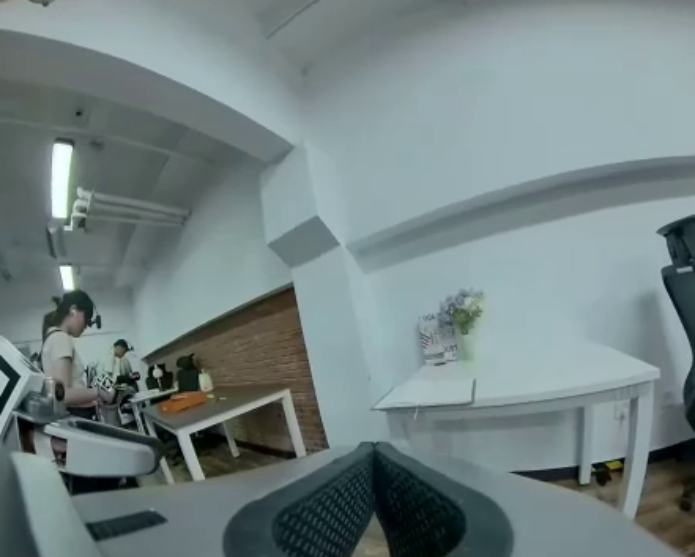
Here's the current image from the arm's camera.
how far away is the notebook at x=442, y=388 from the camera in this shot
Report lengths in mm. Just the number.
666
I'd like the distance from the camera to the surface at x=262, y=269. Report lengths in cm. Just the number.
179.5
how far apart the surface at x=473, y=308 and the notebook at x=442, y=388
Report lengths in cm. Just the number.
43.0
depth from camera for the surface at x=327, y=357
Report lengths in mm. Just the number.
1306
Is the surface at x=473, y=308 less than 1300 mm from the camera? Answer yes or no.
yes
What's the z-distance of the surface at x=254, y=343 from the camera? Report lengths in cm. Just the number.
201.4
